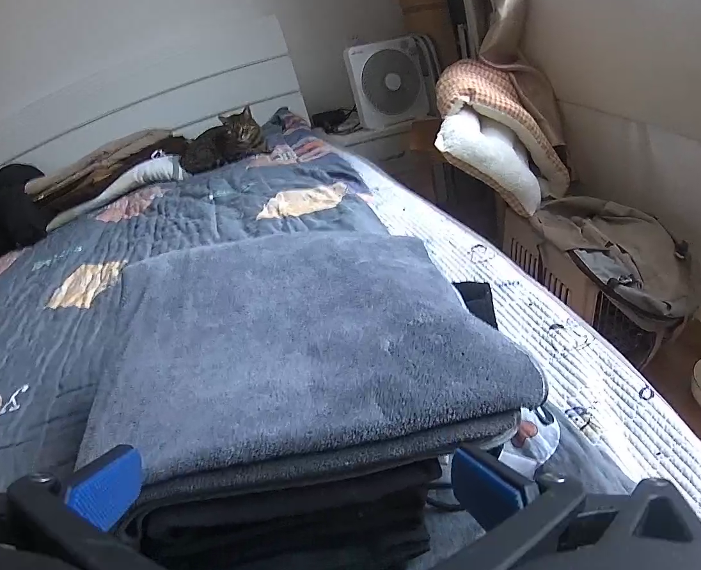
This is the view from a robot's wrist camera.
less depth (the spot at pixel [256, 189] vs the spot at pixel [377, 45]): The spot at pixel [256, 189]
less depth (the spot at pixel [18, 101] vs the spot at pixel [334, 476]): The spot at pixel [334, 476]
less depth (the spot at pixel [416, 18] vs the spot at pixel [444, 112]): The spot at pixel [444, 112]
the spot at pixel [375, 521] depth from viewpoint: 295 mm
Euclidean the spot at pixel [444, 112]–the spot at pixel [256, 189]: 517 mm
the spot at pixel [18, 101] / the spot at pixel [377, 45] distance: 1460 mm
